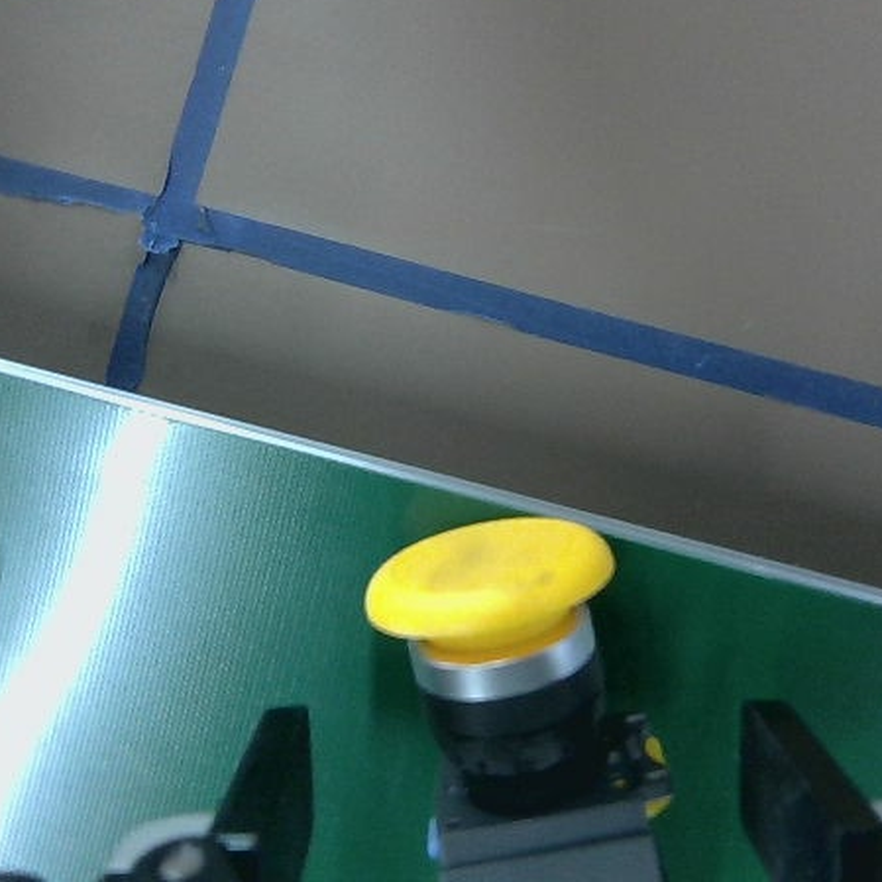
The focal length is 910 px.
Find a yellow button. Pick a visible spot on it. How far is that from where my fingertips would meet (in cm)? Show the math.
Where the fingertips would meet: pixel (521, 739), depth ≈ 16.0 cm
Yellow button: pixel (486, 588), depth ≈ 14.6 cm
Forward = object depth − fingertip depth = 14.6 − 16.0 = -1.4 cm
Right of the fingertips ≈ -0.7 cm
Down from the fingertips ≈ -2.9 cm
Total distance = √(forward² + right² + down²) = √((-1.4)² + (-0.7)² + (-2.9)²) = 3.3 cm
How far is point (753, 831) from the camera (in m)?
0.14
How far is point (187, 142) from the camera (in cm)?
24.2
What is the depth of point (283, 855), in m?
0.13
